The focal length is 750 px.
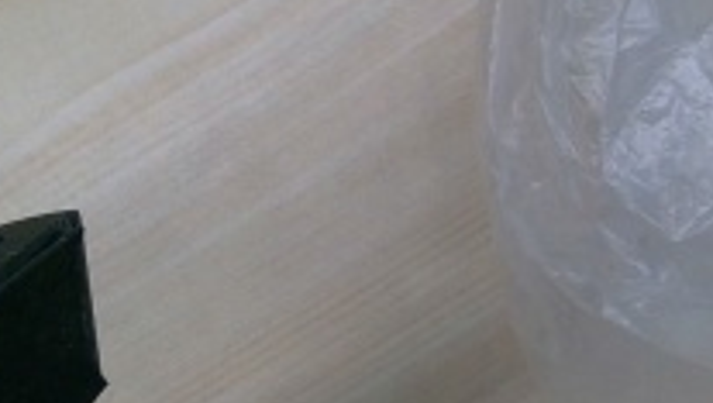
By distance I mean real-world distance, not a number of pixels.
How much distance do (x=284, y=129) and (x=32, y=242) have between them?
0.293 ft

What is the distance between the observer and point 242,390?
15.7cm

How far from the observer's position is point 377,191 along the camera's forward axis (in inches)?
6.47

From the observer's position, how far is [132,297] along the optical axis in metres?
0.163

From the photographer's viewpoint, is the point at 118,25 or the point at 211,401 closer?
the point at 211,401

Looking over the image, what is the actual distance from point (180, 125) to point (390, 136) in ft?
0.154

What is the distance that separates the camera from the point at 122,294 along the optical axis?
16.3cm

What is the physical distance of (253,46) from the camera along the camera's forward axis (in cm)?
17.4

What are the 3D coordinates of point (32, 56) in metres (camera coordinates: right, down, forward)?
(-0.073, -0.033, 0.177)

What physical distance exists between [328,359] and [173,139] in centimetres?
6.0

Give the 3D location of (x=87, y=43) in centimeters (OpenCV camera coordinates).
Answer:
(-6.1, -3.6, 17.7)

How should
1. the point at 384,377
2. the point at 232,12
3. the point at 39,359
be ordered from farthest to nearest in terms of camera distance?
the point at 232,12
the point at 384,377
the point at 39,359

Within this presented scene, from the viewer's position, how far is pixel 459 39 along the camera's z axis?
171 millimetres

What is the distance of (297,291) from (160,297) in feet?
0.097

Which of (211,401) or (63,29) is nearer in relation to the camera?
(211,401)

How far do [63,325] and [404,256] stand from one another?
8.6cm

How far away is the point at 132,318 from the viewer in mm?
162

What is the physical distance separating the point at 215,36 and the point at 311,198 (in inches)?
1.74

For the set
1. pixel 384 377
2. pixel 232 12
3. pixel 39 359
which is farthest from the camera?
pixel 232 12

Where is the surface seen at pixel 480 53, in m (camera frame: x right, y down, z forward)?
(0.028, -0.033, 0.166)

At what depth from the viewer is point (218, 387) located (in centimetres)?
15.7

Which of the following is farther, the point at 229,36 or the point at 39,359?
the point at 229,36

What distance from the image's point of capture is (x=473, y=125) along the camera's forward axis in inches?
6.56
